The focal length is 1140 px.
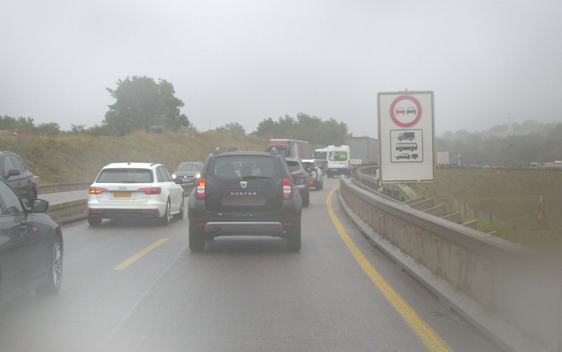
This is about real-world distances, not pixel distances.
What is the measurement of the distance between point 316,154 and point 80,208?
5364mm

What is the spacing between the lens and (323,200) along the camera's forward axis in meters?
25.4

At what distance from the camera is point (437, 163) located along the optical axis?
2525 cm

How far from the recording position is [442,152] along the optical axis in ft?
82.8

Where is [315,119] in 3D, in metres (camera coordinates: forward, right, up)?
(25.41, 0.78, 1.25)

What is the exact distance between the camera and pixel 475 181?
2507 centimetres

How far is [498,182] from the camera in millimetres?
24986

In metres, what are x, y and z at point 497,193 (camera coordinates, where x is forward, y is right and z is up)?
(24.98, 4.73, -0.38)

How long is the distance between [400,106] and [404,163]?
1249 millimetres

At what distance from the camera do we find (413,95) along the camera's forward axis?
25305mm

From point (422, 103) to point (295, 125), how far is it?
2861 millimetres

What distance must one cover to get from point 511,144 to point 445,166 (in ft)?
4.93

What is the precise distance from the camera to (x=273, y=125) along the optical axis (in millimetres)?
25477

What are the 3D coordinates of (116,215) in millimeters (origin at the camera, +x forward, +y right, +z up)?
(24384, -3514, -843)

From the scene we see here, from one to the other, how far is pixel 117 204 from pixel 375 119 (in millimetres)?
5978

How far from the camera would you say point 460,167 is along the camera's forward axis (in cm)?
2516

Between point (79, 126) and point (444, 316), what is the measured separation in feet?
29.2

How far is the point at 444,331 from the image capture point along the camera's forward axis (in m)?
25.0
